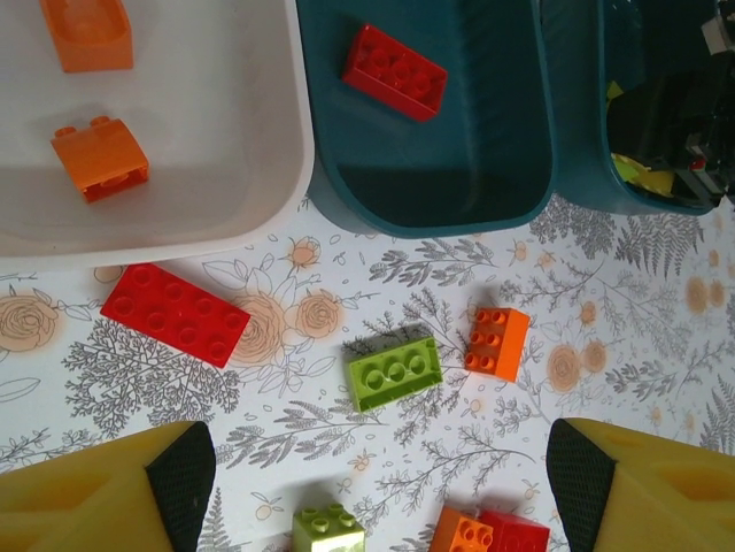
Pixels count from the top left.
<question>Gust hitting the white bin at (208, 220) on its centre-facing side: would it move right or left in the photo?</question>
<answer>left</answer>
<question>Could a small leftward step, from the camera's view, help line the gripper up with the long red brick at (176, 314)?</question>
<answer>yes</answer>
<question>If the lime brick at (396, 366) were stacked directly on top of the long red brick at (176, 314), which way would the lime brick at (396, 366) have to shift sideways in the image: left or right?</question>
<answer>left</answer>
<question>Placing a thin print of this photo face up on a lightbox and looking down, which side would the white bin at (208, 220) appear on: right or left?</question>
<answer>left</answer>
